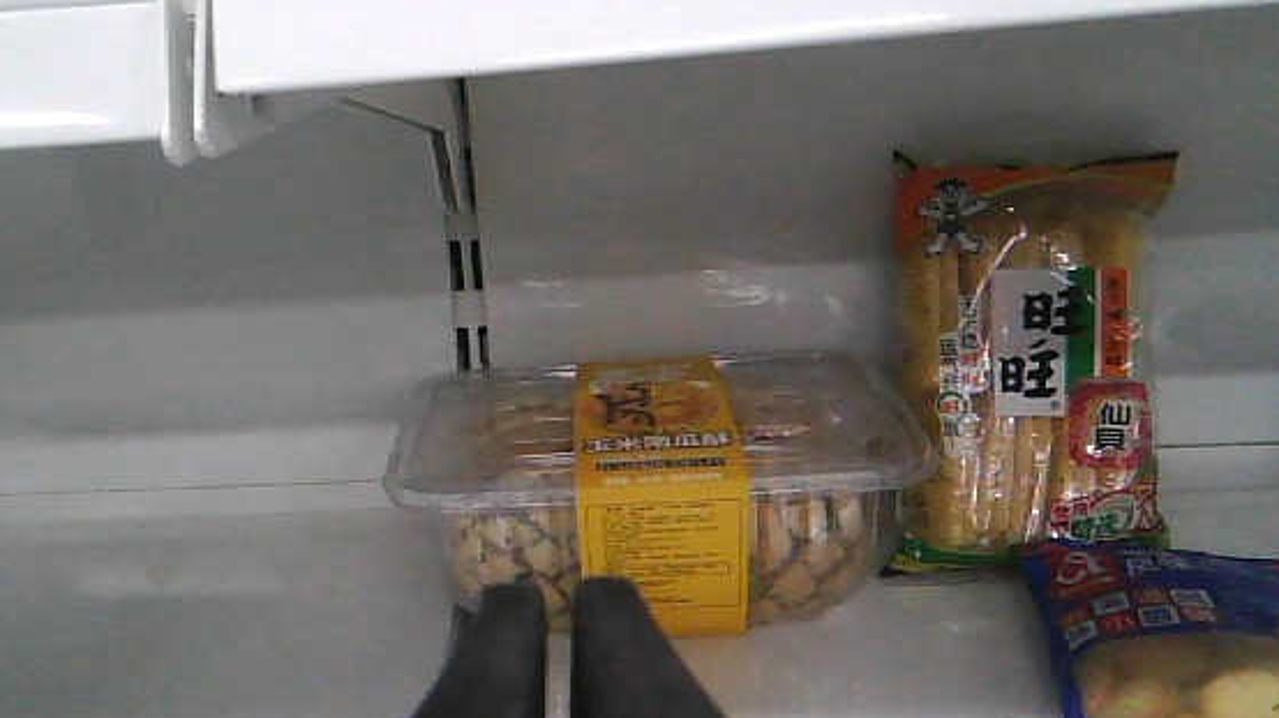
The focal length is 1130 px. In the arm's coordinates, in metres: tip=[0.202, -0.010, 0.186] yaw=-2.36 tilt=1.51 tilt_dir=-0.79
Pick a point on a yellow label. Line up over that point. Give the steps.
Yellow label: pixel (661, 465)
Spot straight below the gripper: (557, 668)
Offset right in the image ≈ 0.038 m
Offset up in the image ≈ 0.330 m
Image right, in the arm's axes = (cos(yaw), sin(yaw)) = (cos(-2.36), sin(-2.36)) = (-0.710, -0.704)
Image up, in the arm's axes = (-sin(yaw), cos(yaw)) = (0.704, -0.710)
Move = offset right × image right + offset up × image up = 0.038 × (-0.710, -0.704) + 0.330 × (0.704, -0.710) = (0.205, -0.261) m
New position = tip + move = (0.202, -0.010) + (0.205, -0.261) = (0.407, -0.271) m
Distance to move = √(0.205² + (-0.261)²) = 0.332 m
Lined up before the move (within 0.02 m)? 0.332 ≥ 0.02, so no
